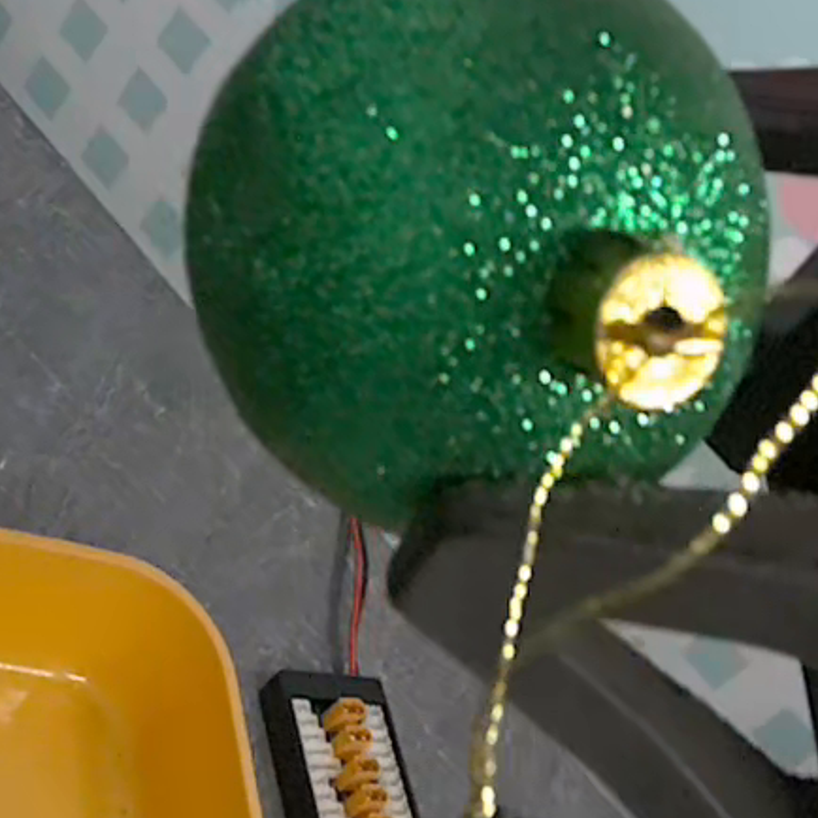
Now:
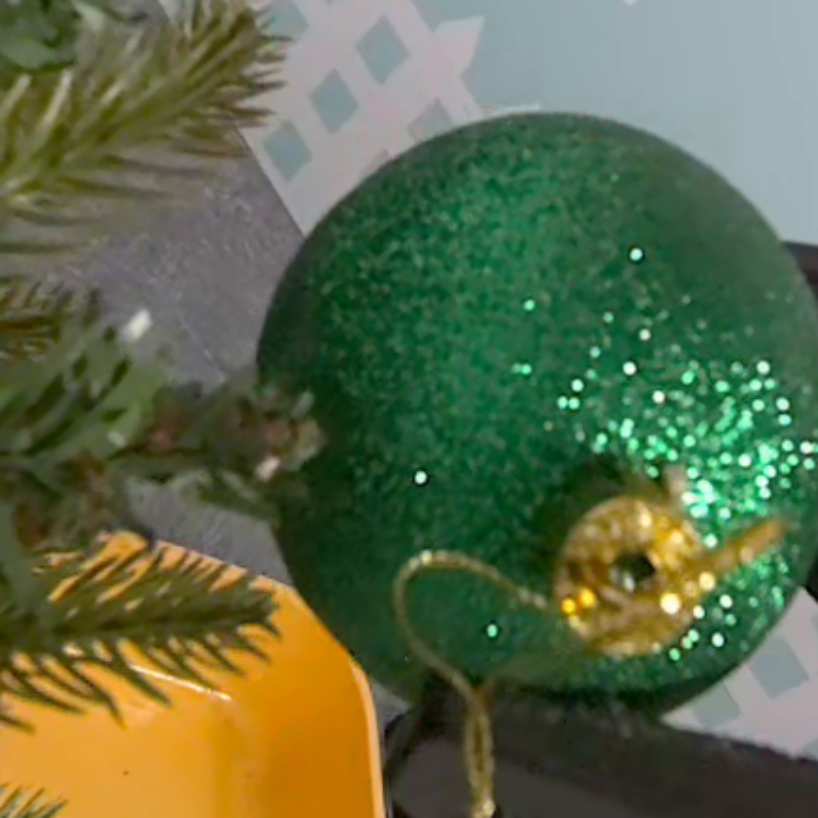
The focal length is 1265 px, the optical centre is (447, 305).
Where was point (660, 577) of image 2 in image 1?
moved
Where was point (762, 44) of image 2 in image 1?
out of view
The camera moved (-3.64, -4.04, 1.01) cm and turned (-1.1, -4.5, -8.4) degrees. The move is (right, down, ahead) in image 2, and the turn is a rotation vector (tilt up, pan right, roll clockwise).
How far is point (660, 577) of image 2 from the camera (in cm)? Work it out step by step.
Match in image 1: it moved, so can't triangulate
Depth by eye ≈ 10.8 cm
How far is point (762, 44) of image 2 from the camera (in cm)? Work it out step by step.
Match in image 1: out of view, so can't triangulate
Depth by eye ≈ 67.8 cm
